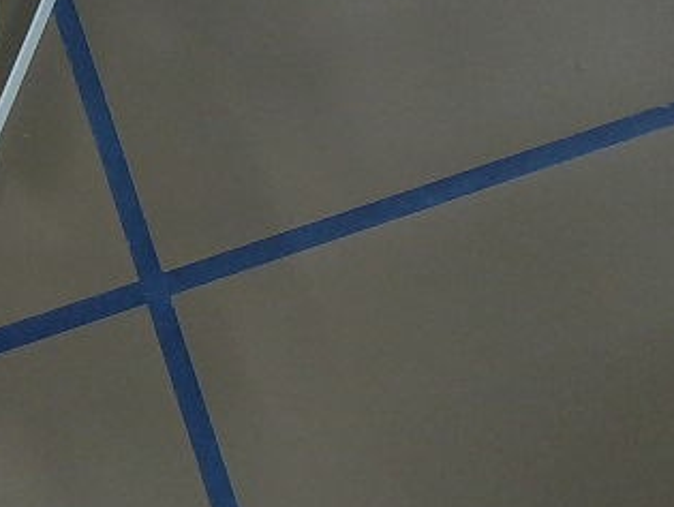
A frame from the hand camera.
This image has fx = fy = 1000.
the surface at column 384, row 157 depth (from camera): 17 in.
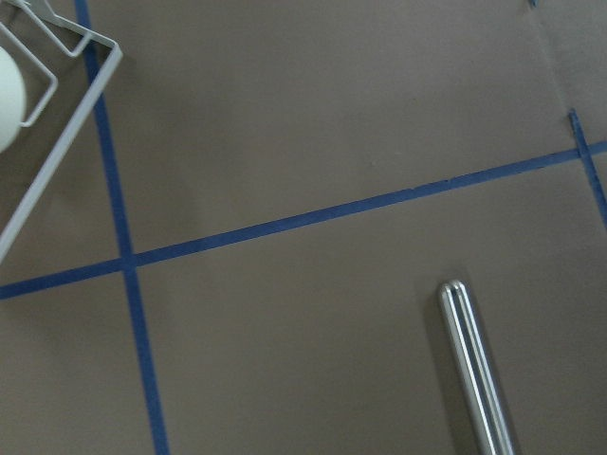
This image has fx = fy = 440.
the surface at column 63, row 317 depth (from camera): 13 in.
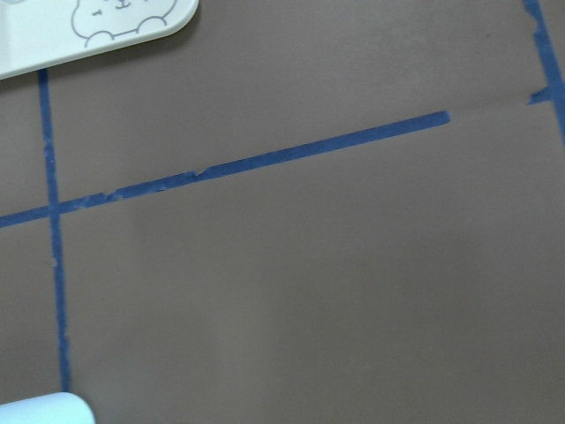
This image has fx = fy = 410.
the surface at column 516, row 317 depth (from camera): 11 in.
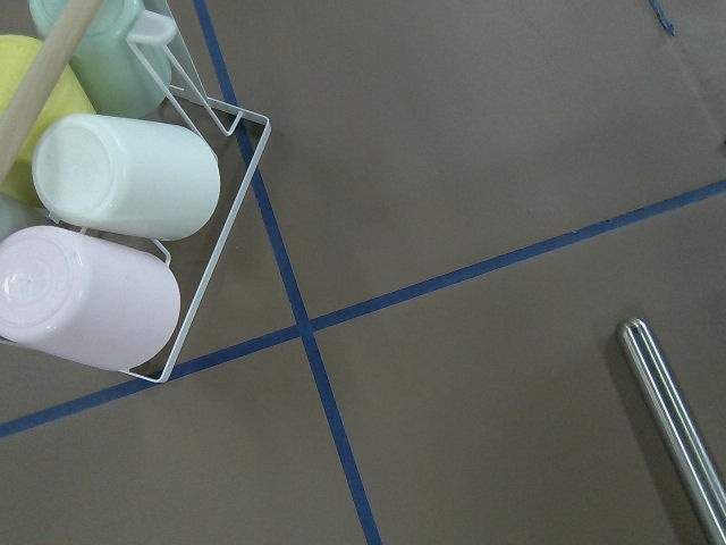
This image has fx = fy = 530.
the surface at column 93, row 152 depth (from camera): 10 in.
